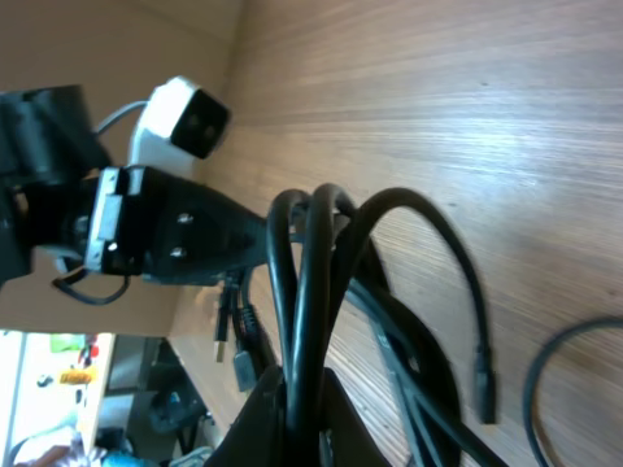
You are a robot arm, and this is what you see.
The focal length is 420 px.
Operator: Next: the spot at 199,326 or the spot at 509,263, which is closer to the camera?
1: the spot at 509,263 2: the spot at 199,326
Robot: 1: the spot at 509,263
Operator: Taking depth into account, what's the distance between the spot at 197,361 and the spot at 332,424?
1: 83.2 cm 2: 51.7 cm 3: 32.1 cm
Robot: 1: 83.2 cm
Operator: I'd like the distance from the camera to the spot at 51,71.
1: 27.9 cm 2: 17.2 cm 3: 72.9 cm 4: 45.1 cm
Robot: 3: 72.9 cm
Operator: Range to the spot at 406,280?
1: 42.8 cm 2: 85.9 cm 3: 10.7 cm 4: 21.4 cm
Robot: 1: 42.8 cm
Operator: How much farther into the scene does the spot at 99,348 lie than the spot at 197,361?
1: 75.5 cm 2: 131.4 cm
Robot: 2: 131.4 cm
